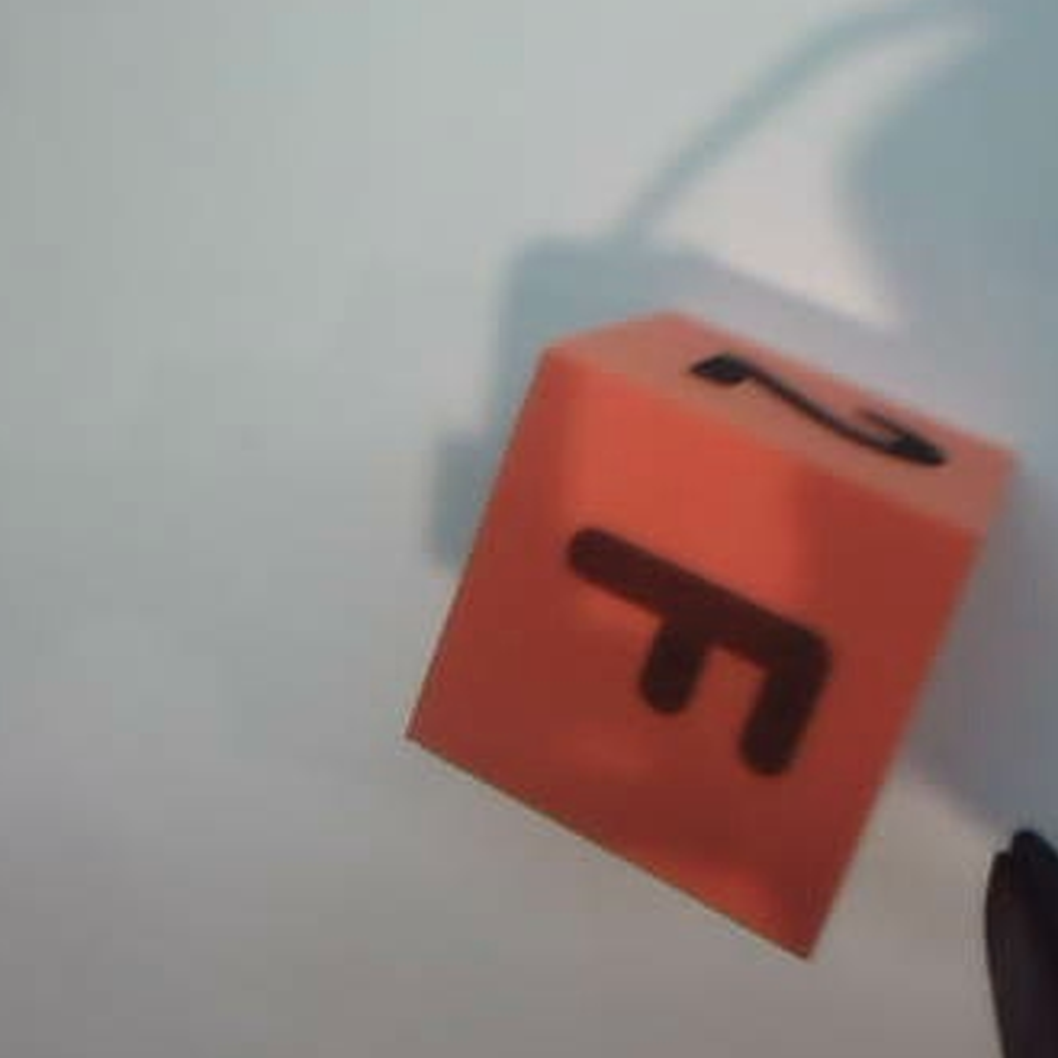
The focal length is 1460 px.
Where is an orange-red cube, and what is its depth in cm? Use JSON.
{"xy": [709, 631], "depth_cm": 15.5}
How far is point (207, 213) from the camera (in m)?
0.234
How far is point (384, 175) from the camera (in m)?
0.223
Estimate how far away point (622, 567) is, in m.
0.158
